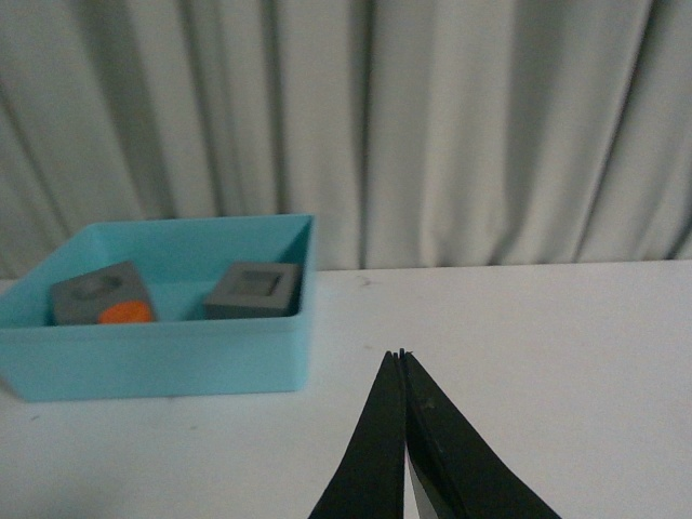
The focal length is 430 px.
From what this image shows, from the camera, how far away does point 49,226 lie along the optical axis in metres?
0.615

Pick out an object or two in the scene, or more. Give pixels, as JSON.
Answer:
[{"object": "box", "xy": [163, 362]}]

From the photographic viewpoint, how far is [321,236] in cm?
62.4

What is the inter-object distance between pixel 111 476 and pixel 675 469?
486 millimetres

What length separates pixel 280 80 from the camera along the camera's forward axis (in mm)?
502

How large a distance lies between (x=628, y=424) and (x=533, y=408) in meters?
0.085

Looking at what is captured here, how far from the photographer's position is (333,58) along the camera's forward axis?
496 millimetres

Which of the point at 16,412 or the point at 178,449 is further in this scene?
the point at 16,412

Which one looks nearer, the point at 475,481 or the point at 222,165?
the point at 475,481

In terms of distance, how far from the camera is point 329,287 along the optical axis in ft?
2.031

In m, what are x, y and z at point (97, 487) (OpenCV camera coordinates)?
(-0.213, 0.190, 0.364)

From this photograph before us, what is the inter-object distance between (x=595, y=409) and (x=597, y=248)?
299 millimetres

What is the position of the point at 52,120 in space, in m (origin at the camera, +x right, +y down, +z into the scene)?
(-0.361, -0.177, 0.523)

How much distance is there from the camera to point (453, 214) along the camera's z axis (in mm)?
613

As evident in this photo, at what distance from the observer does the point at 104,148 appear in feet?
1.807

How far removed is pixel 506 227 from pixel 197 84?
1.509 feet

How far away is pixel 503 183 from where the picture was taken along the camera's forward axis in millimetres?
594

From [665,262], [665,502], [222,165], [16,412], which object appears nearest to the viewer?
[665,502]
